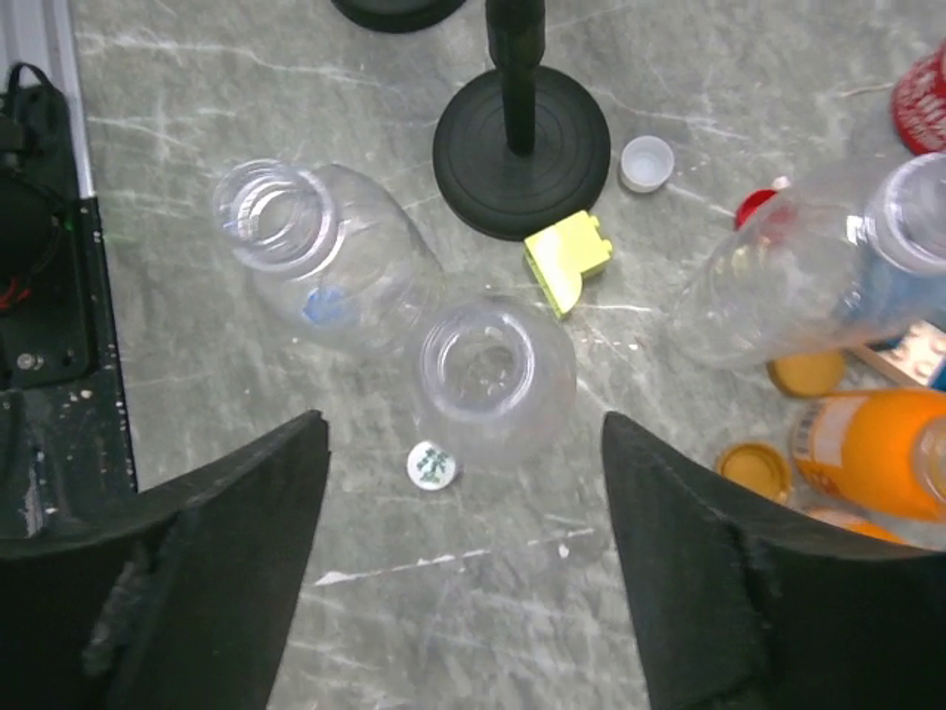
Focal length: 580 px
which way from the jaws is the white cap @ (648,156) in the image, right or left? right
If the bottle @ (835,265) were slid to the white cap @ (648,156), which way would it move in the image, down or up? up
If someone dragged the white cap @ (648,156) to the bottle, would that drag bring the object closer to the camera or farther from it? closer
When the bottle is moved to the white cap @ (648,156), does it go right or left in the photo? left
